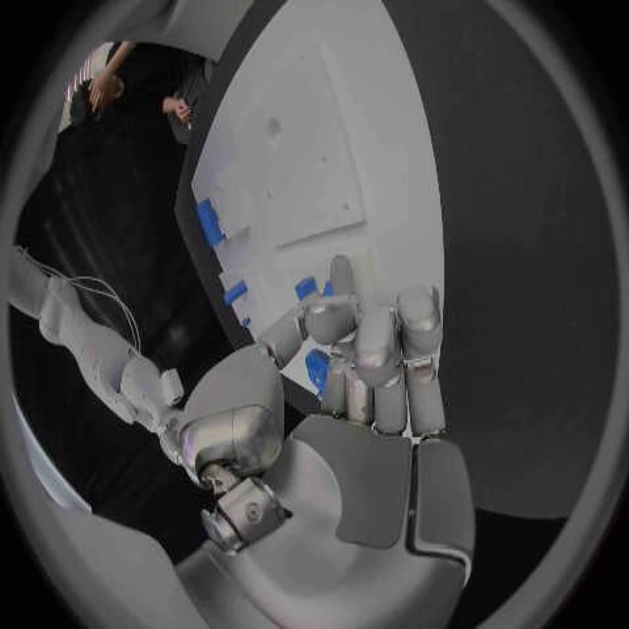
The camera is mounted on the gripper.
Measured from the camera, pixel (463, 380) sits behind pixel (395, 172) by 32 mm.
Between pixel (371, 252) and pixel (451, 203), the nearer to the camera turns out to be pixel (451, 203).
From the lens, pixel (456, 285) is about 99 mm away.
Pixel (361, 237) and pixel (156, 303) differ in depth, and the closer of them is pixel (361, 237).
